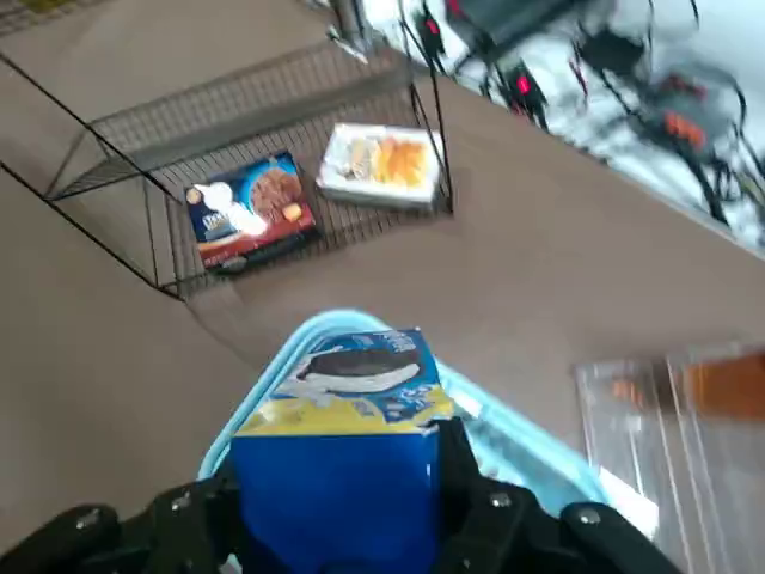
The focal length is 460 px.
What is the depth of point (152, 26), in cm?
81.0
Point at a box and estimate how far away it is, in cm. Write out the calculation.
Pixel: (251, 214)
Edges: (195, 235), (303, 194)
Apparent span = sqrt((303 - 195)^2 + (235 - 194)^2) = 116 px
Real span: about 15.3 cm
Depth = focal length * real span / apparent span = 460 * 15.3 / 116 = 60.7 cm
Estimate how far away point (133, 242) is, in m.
0.689
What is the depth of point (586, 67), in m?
0.661
